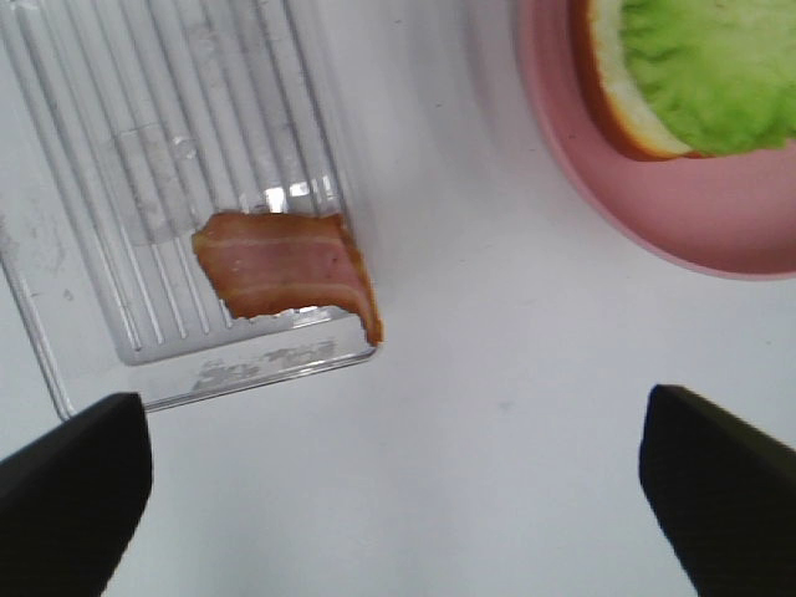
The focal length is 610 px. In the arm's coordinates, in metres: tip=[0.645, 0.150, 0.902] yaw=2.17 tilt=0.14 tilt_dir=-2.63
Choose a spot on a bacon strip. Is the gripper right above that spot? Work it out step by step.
Bacon strip: pixel (269, 264)
Where the gripper would land: (384, 257)
Offset right in the image ≈ -0.052 m
Offset up in the image ≈ -0.002 m
Image right, in the arm's axes = (cos(yaw), sin(yaw)) = (cos(2.17), sin(2.17)) = (-0.564, 0.826)
Image up, in the arm's axes = (-sin(yaw), cos(yaw)) = (-0.826, -0.564)
Move = offset right × image right + offset up × image up = -0.052 × (-0.564, 0.826) + (-0.002) × (-0.826, -0.564) = (0.031, -0.042) m
Target = tip + move = (0.645, 0.150) + (0.031, -0.042) = (0.676, 0.108) m
Length of the move = √(0.031² + (-0.042)²) = 0.052 m
Lined up (within 0.02 m)? 0.052 ≥ 0.02, so no
